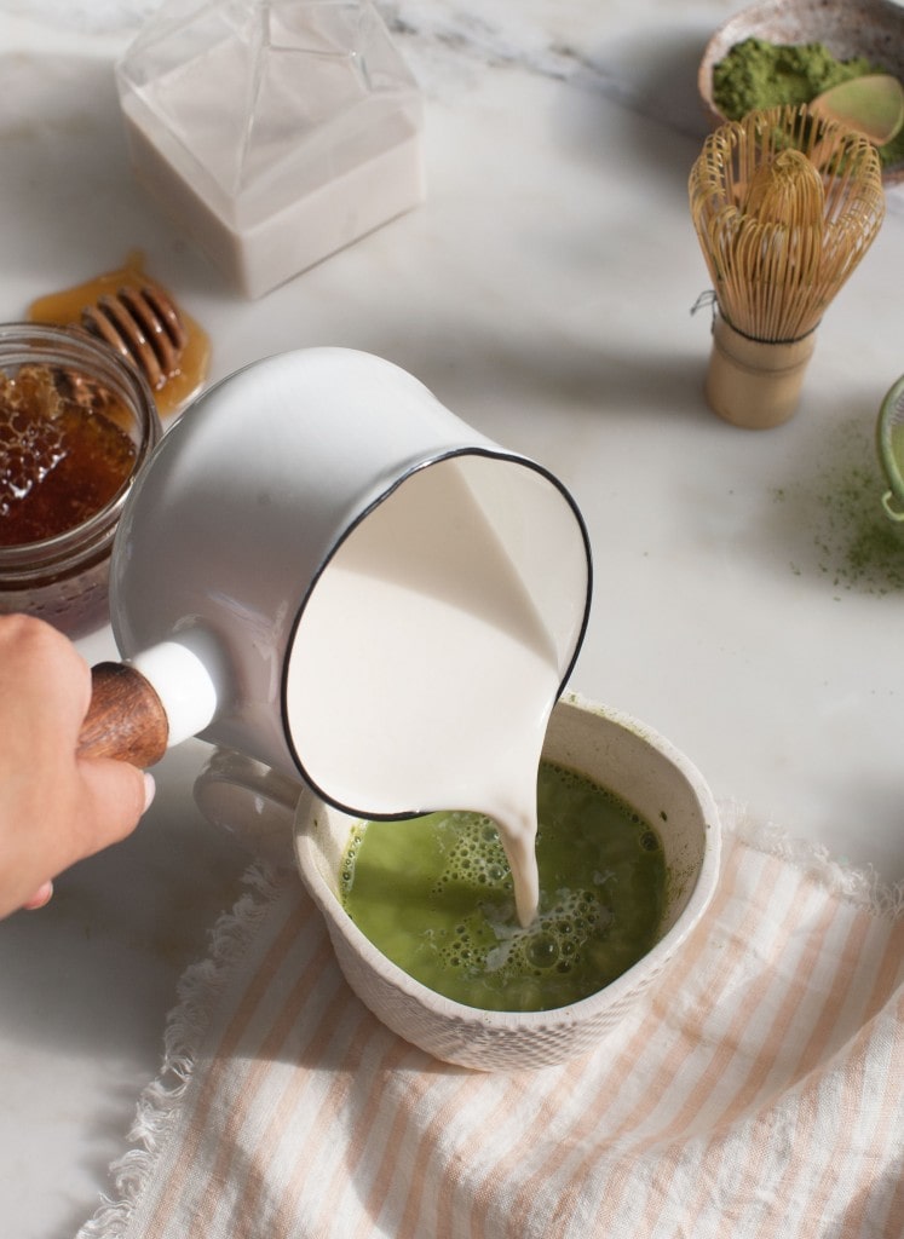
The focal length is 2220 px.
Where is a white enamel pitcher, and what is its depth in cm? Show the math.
Location: (312, 564)
Edge pixels: (97, 675), (554, 478)
Apparent span = sqrt((554 - 97)^2 + (675 - 478)^2) = 498 px
Actual span ≈ 10.8 cm
Distance = focal length * actual span / apparent span = 2220 * 10.8 / 498 = 48.1 cm
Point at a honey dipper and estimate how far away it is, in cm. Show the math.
Location: (137, 328)
Edge pixels: (76, 287), (206, 376)
Apparent span = sqrt((206 - 76)^2 + (376 - 287)^2) = 158 px
Actual span ≈ 5.1 cm
Distance = focal length * actual span / apparent span = 2220 * 5.1 / 158 = 71.7 cm
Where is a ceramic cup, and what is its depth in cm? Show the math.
Location: (438, 1014)
Edge pixels: (207, 817), (717, 872)
Apparent span = sqrt((717 - 207)^2 + (872 - 817)^2) = 513 px
Actual span ≈ 12.7 cm
Distance = focal length * actual span / apparent span = 2220 * 12.7 / 513 = 55.0 cm
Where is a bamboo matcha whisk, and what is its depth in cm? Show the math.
Location: (777, 247)
Edge pixels: (746, 425), (802, 105)
Apparent span = sqrt((802 - 746)^2 + (425 - 105)^2) = 325 px
Actual span ≈ 9.4 cm
Distance = focal length * actual span / apparent span = 2220 * 9.4 / 325 = 64.2 cm
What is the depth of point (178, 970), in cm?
60.5
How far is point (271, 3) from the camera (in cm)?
73.3
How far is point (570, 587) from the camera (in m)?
0.537
